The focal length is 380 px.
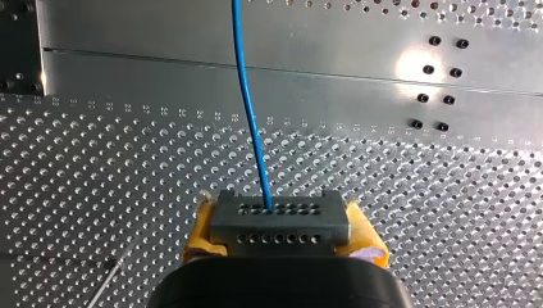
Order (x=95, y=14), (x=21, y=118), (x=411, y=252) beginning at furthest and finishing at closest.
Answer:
(x=411, y=252)
(x=21, y=118)
(x=95, y=14)

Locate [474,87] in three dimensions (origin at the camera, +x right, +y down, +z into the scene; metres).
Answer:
(0.222, -0.085, 0.428)

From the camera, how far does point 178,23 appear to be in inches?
15.93

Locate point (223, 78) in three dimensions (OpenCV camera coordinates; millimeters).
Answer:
(-54, -94, 423)

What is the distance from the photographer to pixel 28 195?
46.3 cm

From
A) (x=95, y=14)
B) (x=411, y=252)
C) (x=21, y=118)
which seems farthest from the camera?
(x=411, y=252)

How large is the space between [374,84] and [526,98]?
0.565 ft

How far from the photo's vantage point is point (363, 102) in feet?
1.42

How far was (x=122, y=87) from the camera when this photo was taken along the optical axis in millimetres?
425

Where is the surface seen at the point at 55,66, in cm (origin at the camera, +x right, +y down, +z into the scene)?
(-23.4, -10.6, 41.7)

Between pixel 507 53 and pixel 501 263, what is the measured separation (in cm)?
26.4

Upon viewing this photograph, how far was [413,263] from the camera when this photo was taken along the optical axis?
1.635 feet

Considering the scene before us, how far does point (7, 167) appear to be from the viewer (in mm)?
452

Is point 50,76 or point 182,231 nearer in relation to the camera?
point 50,76

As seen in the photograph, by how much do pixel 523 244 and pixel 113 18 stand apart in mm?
552

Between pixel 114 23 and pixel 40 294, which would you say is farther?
pixel 40 294

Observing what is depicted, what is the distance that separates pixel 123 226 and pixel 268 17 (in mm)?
301

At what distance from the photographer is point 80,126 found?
1.437 feet

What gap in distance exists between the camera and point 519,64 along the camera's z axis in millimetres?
420

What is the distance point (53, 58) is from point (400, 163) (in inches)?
15.88

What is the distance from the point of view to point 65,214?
1.549 ft

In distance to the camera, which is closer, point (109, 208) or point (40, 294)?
point (109, 208)

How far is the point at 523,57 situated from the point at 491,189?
154 mm
